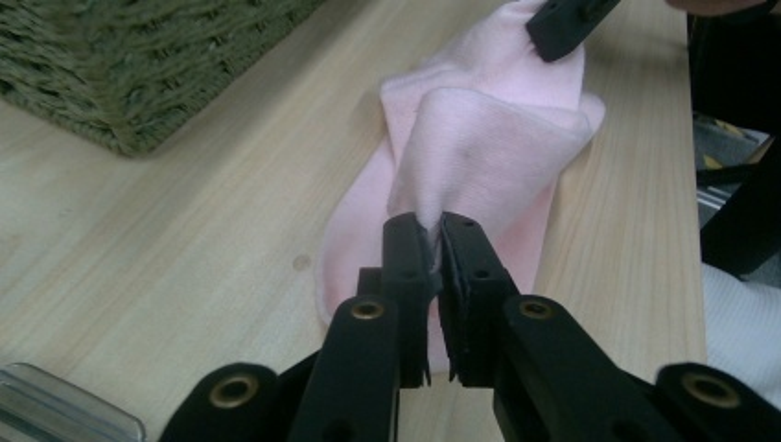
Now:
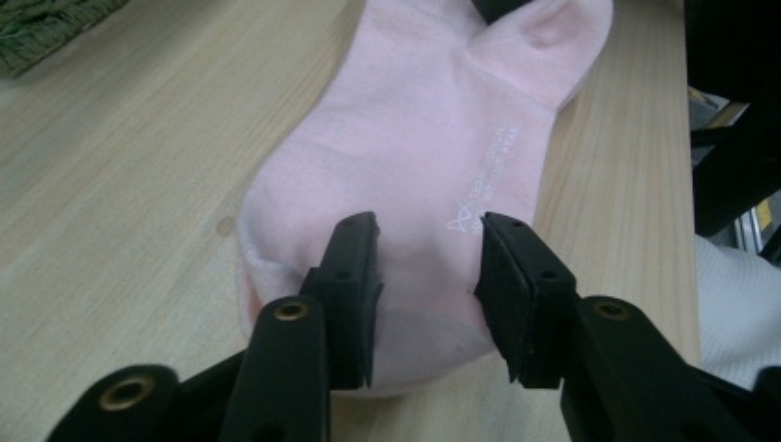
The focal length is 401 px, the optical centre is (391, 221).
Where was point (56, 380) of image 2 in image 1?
[184, 376]
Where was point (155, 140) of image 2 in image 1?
[246, 196]
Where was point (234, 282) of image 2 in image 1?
[308, 306]
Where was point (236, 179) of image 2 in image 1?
[307, 225]
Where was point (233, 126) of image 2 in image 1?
[302, 183]
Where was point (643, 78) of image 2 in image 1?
[650, 129]
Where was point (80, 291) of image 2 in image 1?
[197, 311]
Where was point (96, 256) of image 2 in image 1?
[207, 285]
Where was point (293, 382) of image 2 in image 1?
on the gripper
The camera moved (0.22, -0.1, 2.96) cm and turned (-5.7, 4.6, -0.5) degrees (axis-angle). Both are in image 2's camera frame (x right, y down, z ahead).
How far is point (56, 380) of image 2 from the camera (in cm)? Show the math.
Match in image 1: (184, 376)
Lens distortion: small
Corrected for the turn = (184, 376) rotated by (5.7, -4.6, 0.5) degrees = (148, 336)
Disparity in x = 148 - 56 = 92 px
Pixels from centre = 148 - 391 = -243 px
Depth = (focal length * move right - pixels from centre * move ahead) / disparity = (401 * 0.22 - (-243) * 2.96) / 92 = (88.22 - (-719.28)) / 92 = 807.5 / 92 = 8.8 cm
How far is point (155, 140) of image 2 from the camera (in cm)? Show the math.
Match in image 1: (246, 196)
Lens distortion: small
Corrected for the turn = (246, 196) rotated by (5.7, -4.6, 0.5) degrees = (207, 153)
Disparity in x = 207 - 155 = 52 px
Pixels from centre = 207 - 391 = -184 px
Depth = (focal length * move right - pixels from centre * move ahead) / disparity = (401 * 0.22 - (-184) * 2.96) / 52 = (88.22 - (-544.64)) / 52 = 632.86 / 52 = 12.2 cm
